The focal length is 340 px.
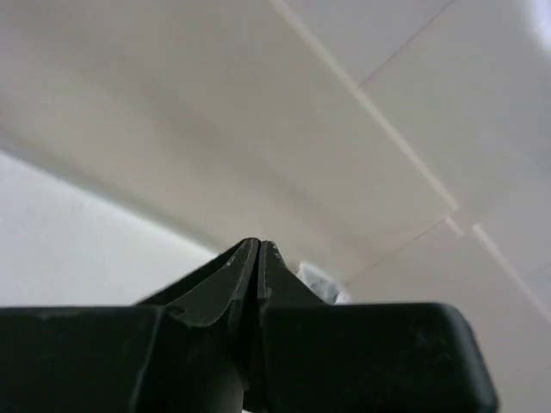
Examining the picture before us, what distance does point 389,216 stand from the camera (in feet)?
3.152

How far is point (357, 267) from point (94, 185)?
2.662ft

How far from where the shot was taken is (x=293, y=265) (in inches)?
41.34

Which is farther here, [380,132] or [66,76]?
[380,132]

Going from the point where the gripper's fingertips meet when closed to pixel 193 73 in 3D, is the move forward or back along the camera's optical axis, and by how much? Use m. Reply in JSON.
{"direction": "forward", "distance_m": 0.469}

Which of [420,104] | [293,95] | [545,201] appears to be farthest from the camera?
[545,201]

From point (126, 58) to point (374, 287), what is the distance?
933mm

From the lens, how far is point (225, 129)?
2.308ft

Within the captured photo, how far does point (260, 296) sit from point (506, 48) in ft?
2.826

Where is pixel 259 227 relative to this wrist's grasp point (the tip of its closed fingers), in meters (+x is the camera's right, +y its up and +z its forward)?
(-0.021, -0.028, 0.766)

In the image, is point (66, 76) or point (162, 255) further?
point (162, 255)

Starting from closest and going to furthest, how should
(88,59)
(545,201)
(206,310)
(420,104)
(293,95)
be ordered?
(206,310)
(88,59)
(293,95)
(420,104)
(545,201)

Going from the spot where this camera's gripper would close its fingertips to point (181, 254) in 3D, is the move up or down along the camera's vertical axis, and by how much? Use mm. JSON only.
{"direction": "down", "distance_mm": 89}

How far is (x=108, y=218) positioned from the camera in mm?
727

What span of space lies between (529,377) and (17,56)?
3.938 ft

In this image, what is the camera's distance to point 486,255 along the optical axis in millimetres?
883

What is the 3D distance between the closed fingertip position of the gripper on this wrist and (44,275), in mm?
552

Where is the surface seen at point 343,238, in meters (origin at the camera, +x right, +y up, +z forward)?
(0.222, -0.082, 0.999)

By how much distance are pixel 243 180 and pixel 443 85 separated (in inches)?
19.41

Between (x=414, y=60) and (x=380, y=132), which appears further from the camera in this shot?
(x=380, y=132)

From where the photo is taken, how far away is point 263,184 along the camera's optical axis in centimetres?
81.6

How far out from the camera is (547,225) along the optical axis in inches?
41.30

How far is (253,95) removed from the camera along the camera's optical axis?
664 mm

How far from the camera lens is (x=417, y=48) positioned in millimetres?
669

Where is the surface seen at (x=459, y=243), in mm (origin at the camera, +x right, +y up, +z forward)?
(541, -91, 947)

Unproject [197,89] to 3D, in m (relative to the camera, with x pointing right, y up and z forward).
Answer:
(-0.137, 0.232, 0.641)

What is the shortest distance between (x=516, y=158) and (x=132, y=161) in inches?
38.46
